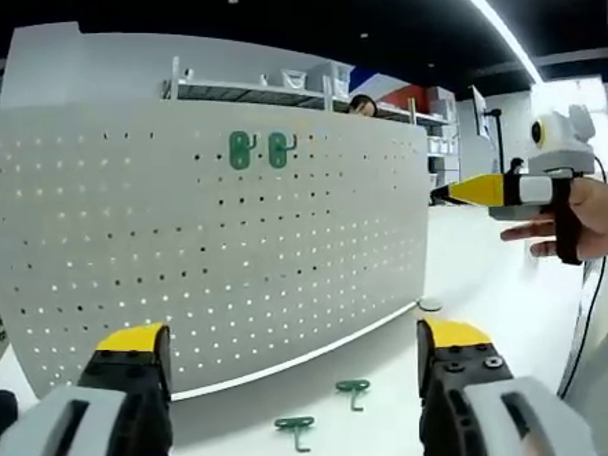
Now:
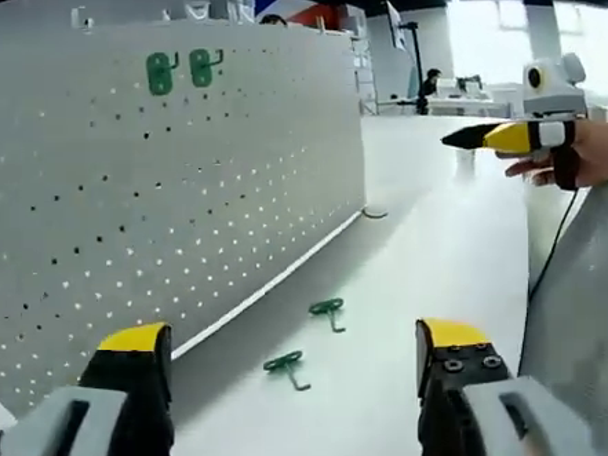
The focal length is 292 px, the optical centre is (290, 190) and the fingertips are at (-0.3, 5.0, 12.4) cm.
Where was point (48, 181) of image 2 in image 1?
[126, 217]
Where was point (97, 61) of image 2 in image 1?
[184, 128]
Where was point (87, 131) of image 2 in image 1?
[167, 186]
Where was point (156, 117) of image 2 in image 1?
[232, 188]
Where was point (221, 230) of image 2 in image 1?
[273, 297]
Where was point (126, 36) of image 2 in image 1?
[213, 111]
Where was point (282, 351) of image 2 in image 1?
[297, 414]
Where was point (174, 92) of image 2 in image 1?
[250, 169]
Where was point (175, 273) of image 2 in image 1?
[222, 323]
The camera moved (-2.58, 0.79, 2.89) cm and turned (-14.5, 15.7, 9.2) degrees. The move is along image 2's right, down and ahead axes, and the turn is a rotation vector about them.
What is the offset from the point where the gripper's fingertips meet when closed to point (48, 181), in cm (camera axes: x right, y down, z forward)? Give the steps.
Same point in image 1: (126, 217)
Lens distortion: too large to triangulate
Depth by eye ≈ 18.6 cm
Right of the camera ≈ -20.7 cm
Down from the camera ≈ -0.8 cm
From the fingertips = (right, down, depth) - fingertips = (-20.7, -0.8, 18.6) - (-0.3, 5.0, 12.4) = (-20.4, -5.8, 6.2) cm
Is that point where the fingertips would close? no
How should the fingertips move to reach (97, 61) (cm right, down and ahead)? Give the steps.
Same point in image 1: (184, 128)
Lens distortion: too large to triangulate
Depth by eye ≈ 20.2 cm
Right of the camera ≈ -17.5 cm
Down from the camera ≈ -11.7 cm
From the fingertips = (right, down, depth) - fingertips = (-17.5, -11.7, 20.2) - (-0.3, 5.0, 12.4) = (-17.2, -16.7, 7.8) cm
Is that point where the fingertips would close? no
